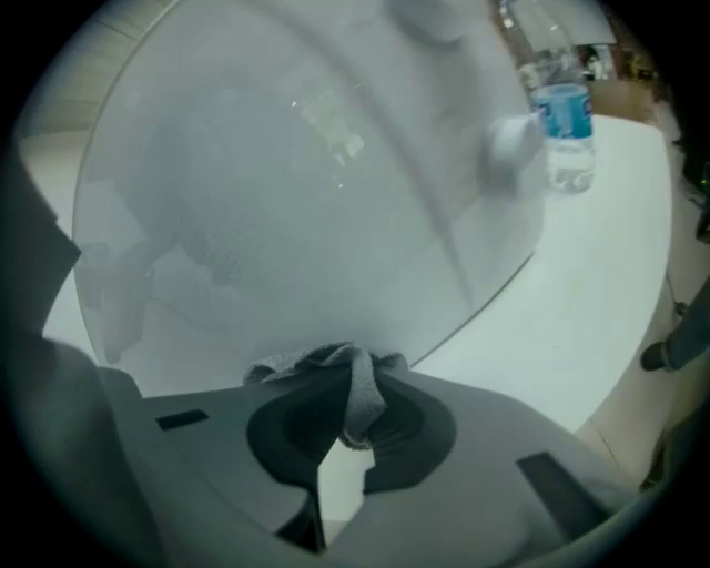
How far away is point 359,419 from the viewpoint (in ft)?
0.28

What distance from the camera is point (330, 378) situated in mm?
83

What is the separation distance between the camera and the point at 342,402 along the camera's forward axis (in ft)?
0.29

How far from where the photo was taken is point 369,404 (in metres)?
0.08
